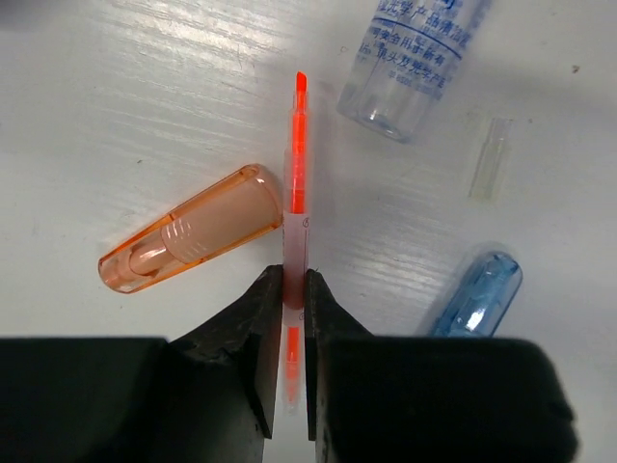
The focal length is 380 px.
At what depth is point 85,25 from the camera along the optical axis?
132 mm

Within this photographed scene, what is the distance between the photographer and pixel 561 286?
0.578 ft

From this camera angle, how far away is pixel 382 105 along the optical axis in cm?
11.8

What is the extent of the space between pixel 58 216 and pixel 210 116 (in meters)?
0.079

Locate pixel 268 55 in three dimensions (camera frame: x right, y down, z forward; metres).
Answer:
(-0.015, -0.065, 0.137)

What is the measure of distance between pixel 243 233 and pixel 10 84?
0.334 feet

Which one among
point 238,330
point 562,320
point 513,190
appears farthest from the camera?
point 562,320

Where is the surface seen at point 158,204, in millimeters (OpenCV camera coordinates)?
(-63, -12, 157)

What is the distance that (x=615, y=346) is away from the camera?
0.190 meters

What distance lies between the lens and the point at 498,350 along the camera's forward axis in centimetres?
3.4

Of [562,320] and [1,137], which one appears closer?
[1,137]

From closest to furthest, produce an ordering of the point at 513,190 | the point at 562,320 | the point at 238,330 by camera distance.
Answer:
the point at 238,330
the point at 513,190
the point at 562,320

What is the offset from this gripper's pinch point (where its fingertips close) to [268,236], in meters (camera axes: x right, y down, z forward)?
(-0.011, -0.016, 0.014)

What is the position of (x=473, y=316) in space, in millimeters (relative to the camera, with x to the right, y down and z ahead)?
(74, 37, 168)

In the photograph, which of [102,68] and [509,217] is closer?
[102,68]

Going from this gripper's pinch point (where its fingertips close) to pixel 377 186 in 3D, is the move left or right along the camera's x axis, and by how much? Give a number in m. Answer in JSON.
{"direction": "right", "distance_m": 0.034}

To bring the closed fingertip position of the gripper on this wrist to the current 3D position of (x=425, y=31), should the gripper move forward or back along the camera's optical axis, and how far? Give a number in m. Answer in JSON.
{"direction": "back", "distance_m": 0.041}

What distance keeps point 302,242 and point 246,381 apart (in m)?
0.074

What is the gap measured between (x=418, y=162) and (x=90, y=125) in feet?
0.426

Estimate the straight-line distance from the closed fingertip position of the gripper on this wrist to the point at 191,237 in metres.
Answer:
0.044

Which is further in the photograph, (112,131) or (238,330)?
(112,131)

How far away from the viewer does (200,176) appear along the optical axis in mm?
153

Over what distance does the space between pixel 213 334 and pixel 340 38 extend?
11.1 centimetres

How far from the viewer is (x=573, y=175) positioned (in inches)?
6.14

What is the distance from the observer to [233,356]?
6.4cm

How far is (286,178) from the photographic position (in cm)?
13.6

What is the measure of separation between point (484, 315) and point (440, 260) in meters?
0.031
